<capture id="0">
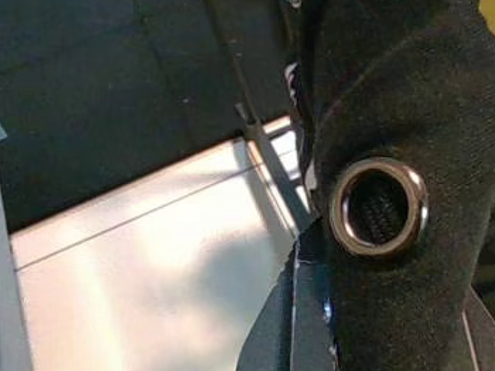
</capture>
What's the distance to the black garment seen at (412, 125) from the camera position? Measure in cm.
6.5 centimetres

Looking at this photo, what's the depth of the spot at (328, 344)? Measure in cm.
7.3 centimetres

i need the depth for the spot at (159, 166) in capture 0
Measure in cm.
99.5 centimetres

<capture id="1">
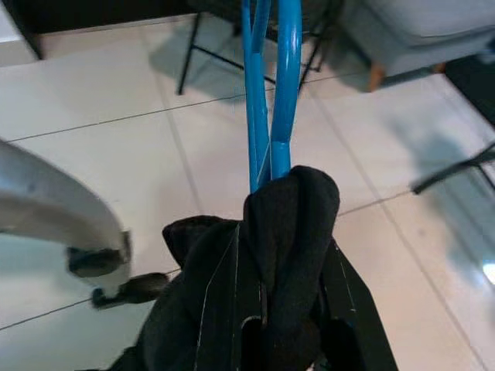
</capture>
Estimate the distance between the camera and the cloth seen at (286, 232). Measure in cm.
7.5 centimetres

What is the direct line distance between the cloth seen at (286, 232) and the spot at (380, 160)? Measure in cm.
103.2 centimetres

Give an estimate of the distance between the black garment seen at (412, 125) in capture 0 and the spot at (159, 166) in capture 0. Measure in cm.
94.5 centimetres

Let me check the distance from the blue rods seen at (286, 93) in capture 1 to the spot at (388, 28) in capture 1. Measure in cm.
103.3 centimetres

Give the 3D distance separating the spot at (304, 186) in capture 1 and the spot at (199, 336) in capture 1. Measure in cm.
4.2 centimetres

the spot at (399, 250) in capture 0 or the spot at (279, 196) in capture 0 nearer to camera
The spot at (399, 250) in capture 0

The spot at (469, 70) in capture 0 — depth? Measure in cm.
6.3 centimetres

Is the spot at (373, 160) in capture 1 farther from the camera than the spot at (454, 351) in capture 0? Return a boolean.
True

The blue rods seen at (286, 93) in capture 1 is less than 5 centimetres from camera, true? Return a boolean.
False

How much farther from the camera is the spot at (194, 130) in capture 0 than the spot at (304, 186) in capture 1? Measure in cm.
94.4 centimetres

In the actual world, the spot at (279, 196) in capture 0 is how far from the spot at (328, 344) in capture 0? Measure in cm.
83.6 centimetres

